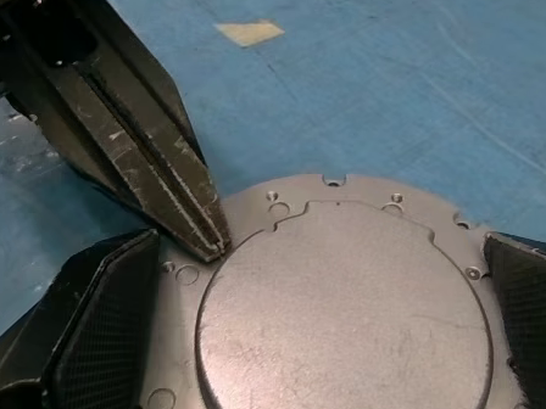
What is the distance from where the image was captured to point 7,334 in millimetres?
63

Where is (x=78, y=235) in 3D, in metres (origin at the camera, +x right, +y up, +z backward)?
(-0.062, -0.010, -0.155)

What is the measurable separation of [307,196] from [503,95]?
134 millimetres

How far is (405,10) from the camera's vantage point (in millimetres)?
249

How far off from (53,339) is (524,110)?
193 mm

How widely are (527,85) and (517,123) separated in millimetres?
27

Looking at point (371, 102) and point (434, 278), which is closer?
point (434, 278)

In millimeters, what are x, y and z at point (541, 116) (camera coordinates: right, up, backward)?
(107, 35, -191)

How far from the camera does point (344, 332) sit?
85 mm

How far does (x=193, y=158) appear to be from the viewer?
10.7 cm

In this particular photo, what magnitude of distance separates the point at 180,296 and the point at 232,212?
21mm

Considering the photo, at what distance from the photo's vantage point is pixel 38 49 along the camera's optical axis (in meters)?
0.109

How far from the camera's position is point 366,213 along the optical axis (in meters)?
0.102

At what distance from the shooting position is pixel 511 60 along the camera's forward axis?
216mm

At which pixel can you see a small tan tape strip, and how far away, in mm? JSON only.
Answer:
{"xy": [250, 31], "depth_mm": 241}

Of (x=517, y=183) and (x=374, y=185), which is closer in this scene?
(x=374, y=185)

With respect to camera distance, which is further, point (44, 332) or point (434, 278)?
point (434, 278)

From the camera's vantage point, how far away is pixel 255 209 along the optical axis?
4.13 inches
